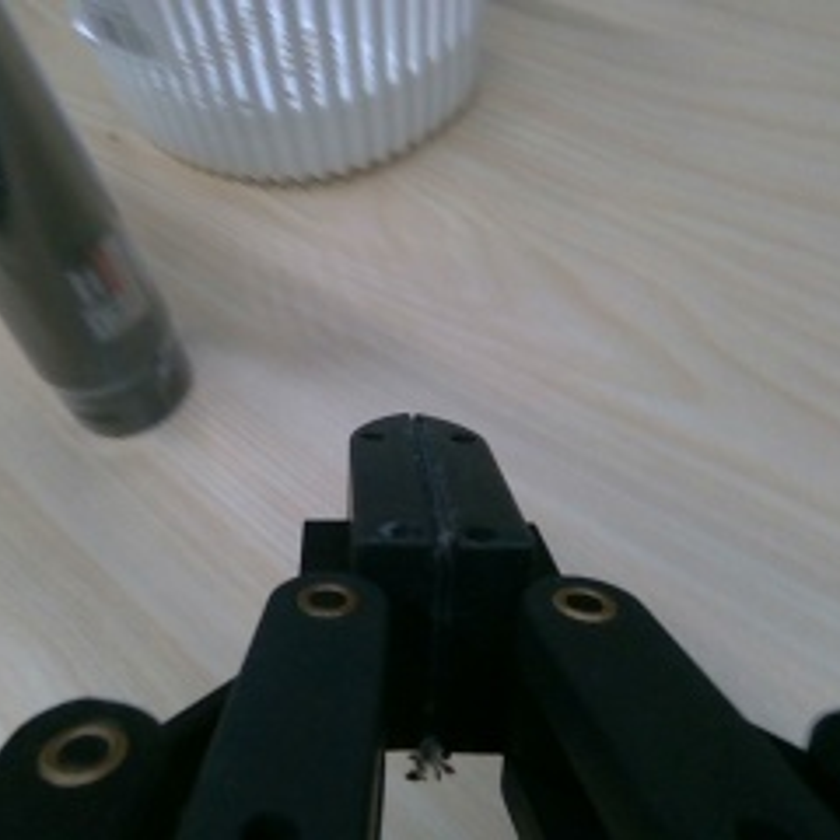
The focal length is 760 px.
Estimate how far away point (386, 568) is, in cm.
7.9
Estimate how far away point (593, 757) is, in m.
0.057
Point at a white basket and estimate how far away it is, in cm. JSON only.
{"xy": [278, 89], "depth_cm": 22.4}
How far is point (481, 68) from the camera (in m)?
0.282
